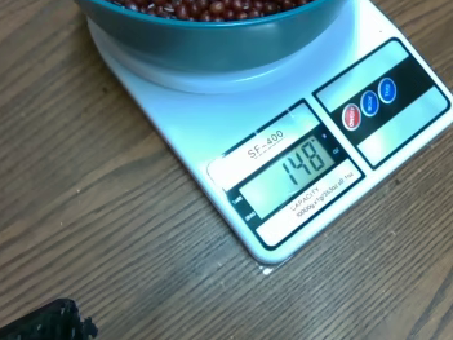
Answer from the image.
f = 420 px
Input: Does a rightward nudge carry the display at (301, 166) toward the centre or away from the centre of the image?
Output: away from the centre
Input: If the round blue MODE button at (386, 84) is handed over to where the display sits, which way does it travel in the image, left or right?
Output: left
Input: If the round blue MODE button at (386, 84) were slid straight up to the top edge of the photo, would it still be in the right half?
Output: yes
